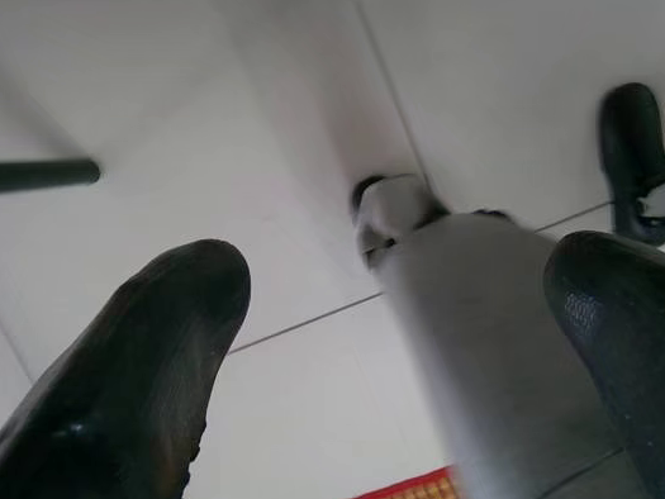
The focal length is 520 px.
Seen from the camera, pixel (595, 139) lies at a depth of 54.0 cm.
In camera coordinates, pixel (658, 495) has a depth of 7.2 cm.
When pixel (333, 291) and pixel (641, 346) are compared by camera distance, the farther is pixel (333, 291).
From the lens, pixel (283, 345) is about 65.0 cm away.
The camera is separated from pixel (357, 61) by 54.4 cm.
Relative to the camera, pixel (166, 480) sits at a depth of 6.9 cm.
